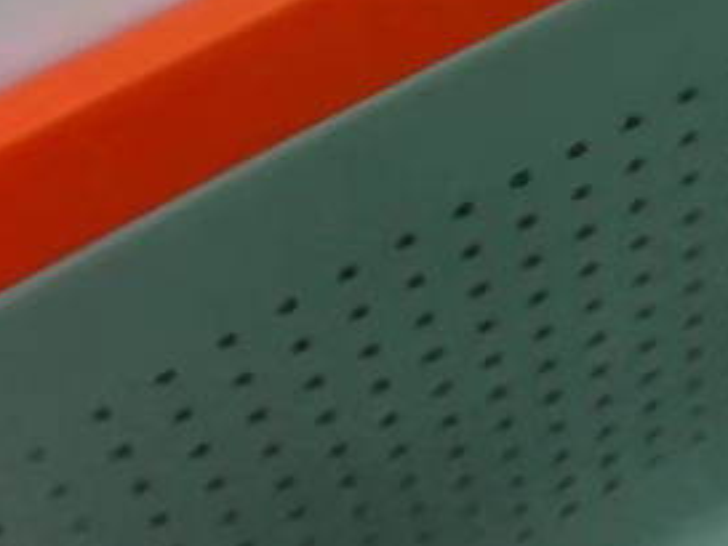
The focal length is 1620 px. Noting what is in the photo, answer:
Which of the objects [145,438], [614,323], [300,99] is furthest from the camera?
[614,323]

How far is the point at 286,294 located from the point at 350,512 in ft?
0.200

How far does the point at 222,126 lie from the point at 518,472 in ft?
0.382

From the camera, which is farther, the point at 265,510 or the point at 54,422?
the point at 265,510

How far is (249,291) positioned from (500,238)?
4.2 centimetres

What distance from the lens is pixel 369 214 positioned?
9.01 inches

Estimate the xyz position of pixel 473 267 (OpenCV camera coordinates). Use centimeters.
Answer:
(1.7, -0.1, 24.9)

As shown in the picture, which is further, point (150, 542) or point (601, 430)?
point (601, 430)

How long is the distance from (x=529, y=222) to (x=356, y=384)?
37 millimetres

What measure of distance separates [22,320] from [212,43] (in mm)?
44

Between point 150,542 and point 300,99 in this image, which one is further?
point 150,542

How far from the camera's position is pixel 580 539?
32.8 cm

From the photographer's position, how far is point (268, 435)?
0.829 ft

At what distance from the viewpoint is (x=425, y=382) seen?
0.264m

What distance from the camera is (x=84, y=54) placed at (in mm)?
200

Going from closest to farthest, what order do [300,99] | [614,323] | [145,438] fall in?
[300,99] → [145,438] → [614,323]

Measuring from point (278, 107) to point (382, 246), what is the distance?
3.5 cm

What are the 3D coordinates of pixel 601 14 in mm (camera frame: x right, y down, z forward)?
(33, -36, 223)

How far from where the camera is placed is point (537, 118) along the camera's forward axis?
232mm

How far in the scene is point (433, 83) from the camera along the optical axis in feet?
0.713

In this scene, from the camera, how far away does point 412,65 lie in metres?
0.214

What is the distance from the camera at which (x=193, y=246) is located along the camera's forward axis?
0.216 m

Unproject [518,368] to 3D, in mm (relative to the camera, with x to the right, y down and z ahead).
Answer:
(26, 16, 274)
